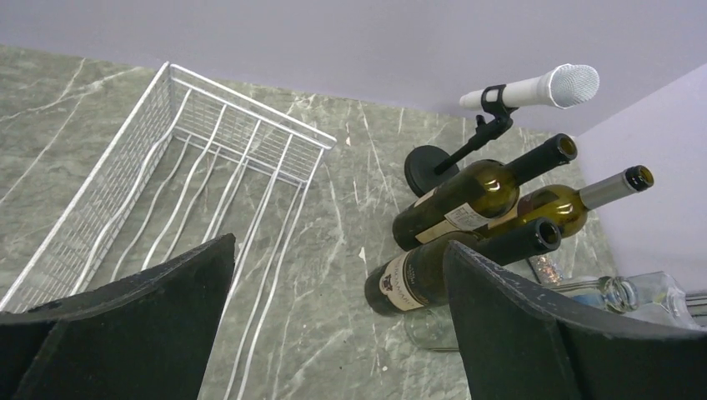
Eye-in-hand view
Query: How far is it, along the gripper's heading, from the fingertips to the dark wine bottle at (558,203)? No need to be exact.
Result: 21 centimeters forward.
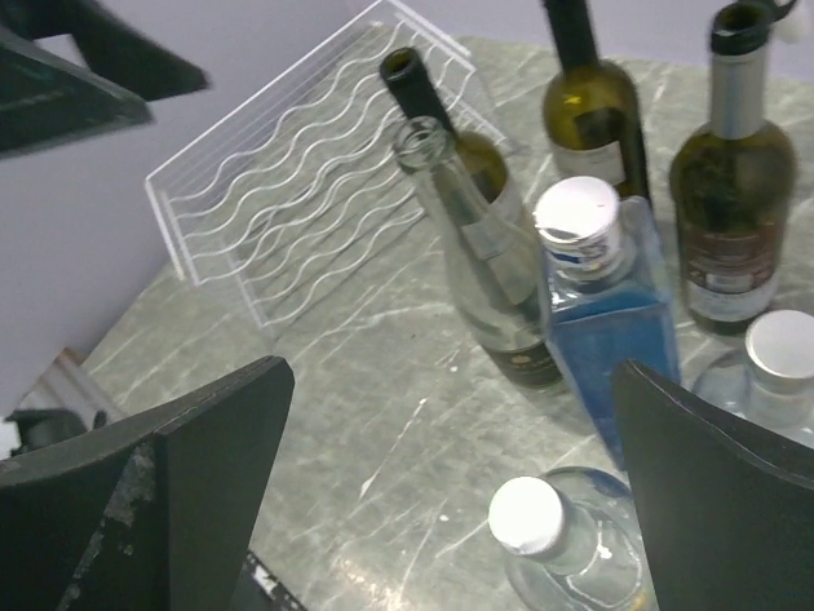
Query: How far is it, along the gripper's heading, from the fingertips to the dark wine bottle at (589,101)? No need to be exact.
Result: 28 centimeters forward.
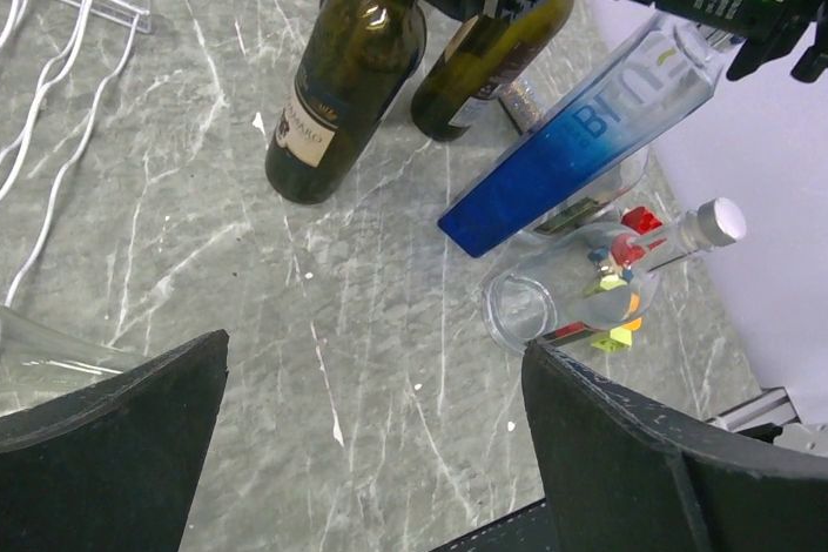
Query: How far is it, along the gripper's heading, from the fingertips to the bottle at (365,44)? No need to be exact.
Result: 24 centimeters forward.
